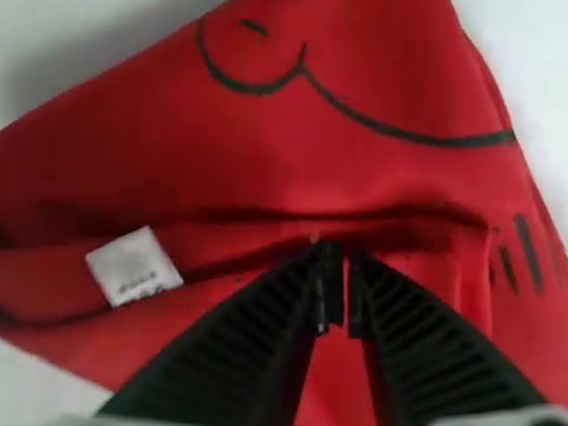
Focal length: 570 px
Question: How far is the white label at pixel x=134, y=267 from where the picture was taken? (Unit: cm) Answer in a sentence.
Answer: The depth of the white label at pixel x=134, y=267 is 14.3 centimetres.

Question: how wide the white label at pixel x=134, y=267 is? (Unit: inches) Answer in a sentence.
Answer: From the image, the width of the white label at pixel x=134, y=267 is estimated at 0.7 inches.

